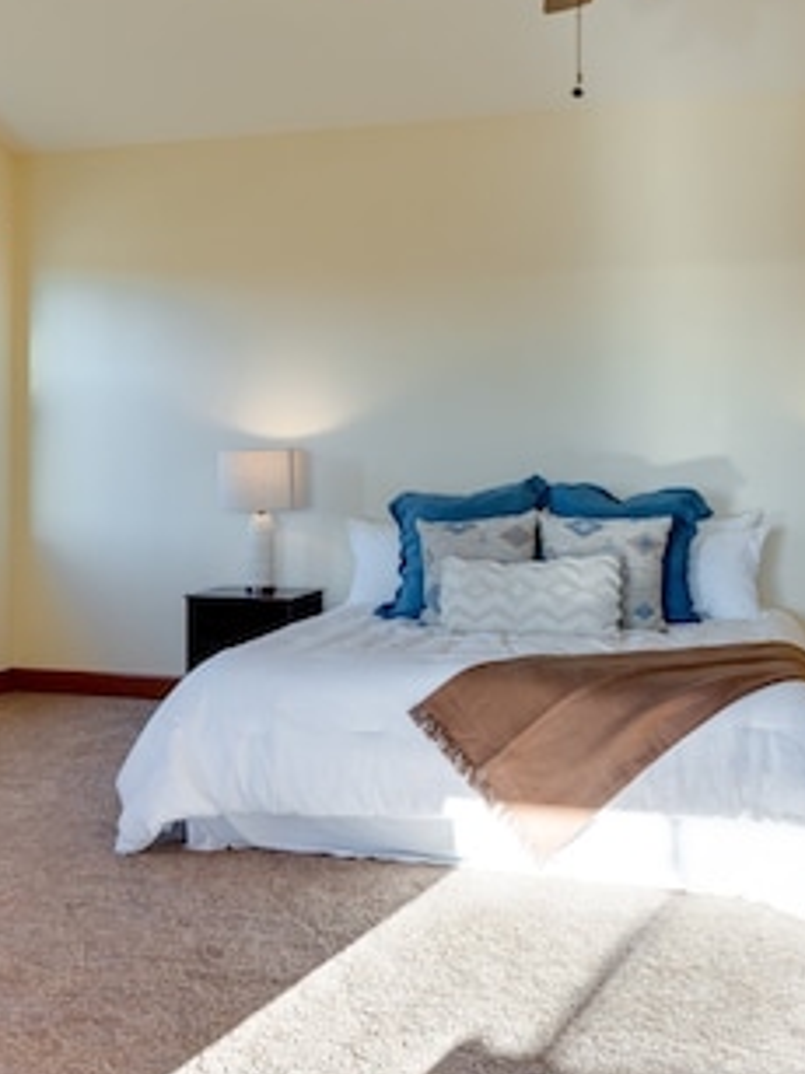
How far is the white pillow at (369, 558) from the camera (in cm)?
468.0
